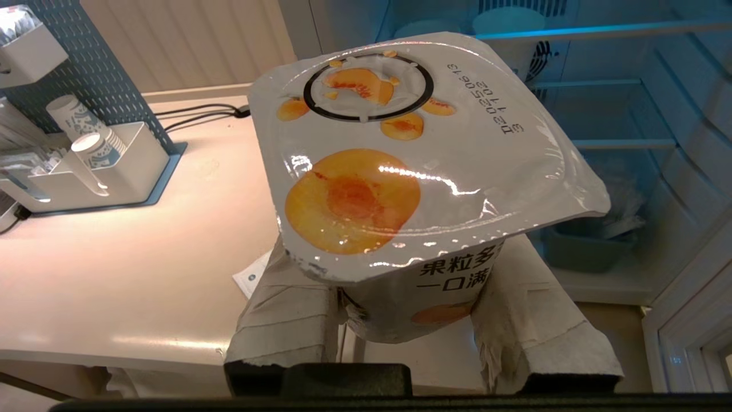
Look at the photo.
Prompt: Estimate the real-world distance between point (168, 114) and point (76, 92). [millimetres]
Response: 254

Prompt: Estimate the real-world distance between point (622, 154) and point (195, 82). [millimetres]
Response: 994

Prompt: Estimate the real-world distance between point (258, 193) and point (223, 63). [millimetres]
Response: 437

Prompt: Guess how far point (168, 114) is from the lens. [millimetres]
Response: 980

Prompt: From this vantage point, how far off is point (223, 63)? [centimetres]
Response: 94.9

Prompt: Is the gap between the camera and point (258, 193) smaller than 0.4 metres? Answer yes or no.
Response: no

